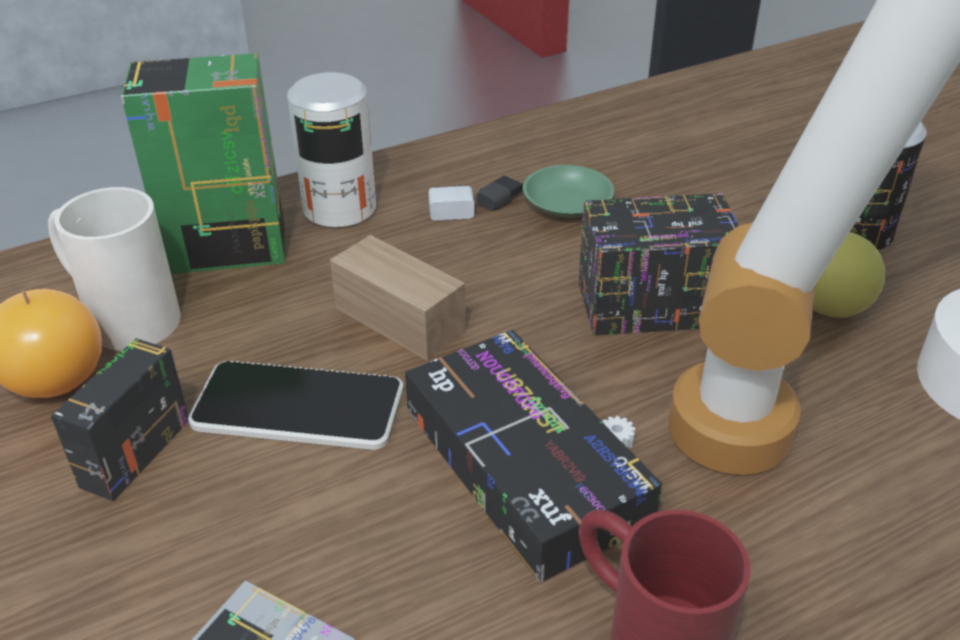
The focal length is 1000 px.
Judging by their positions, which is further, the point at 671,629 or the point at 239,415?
the point at 239,415

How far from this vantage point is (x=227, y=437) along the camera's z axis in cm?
69.3

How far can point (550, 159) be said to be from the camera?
98.3 cm

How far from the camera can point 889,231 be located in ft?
2.768

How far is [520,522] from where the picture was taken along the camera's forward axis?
1.940ft

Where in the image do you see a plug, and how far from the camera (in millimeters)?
(498,193), 905 millimeters

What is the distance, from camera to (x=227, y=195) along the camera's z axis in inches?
31.51

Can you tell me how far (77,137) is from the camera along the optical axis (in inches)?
100.51

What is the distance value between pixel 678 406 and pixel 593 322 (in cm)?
12.3

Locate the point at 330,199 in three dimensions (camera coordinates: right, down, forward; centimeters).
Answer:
(-13.0, -10.5, 86.8)

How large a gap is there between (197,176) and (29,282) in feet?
0.589

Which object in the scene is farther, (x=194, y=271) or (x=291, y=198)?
(x=291, y=198)

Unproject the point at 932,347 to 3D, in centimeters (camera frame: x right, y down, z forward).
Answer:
(32.3, 2.0, 71.3)

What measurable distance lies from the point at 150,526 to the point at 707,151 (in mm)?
639

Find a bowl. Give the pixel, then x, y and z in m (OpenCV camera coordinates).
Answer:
(566, 189), at (0.081, -0.122, 0.933)

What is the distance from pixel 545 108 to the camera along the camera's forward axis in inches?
41.98

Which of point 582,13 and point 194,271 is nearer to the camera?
point 194,271

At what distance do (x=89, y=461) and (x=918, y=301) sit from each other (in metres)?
0.634

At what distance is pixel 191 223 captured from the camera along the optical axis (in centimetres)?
81.1
